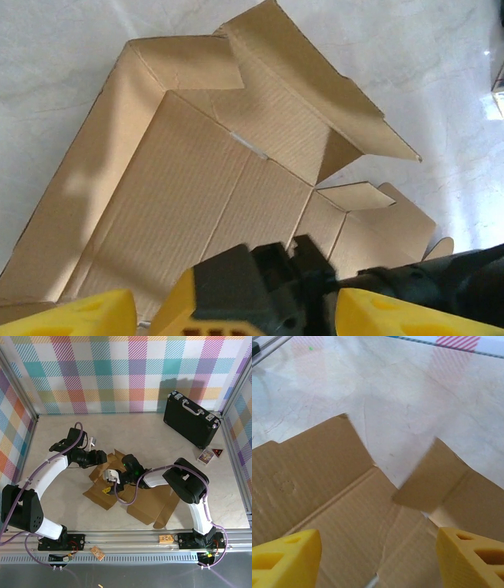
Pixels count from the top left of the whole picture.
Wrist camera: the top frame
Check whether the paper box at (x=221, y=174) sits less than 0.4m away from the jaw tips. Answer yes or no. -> yes
